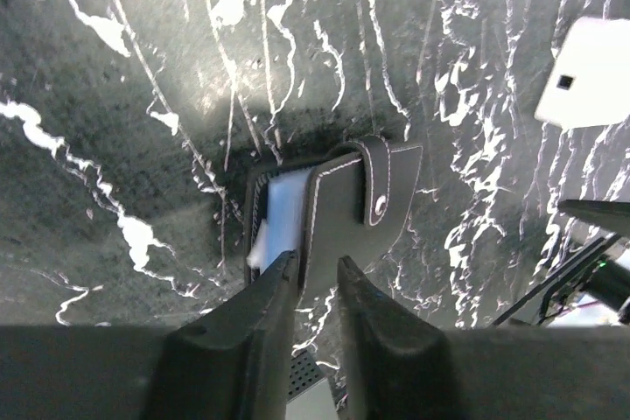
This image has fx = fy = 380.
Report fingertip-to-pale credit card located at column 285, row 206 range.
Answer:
2.6 cm
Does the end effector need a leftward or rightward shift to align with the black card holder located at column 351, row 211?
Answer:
right
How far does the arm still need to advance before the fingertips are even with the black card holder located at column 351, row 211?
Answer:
3.0 cm
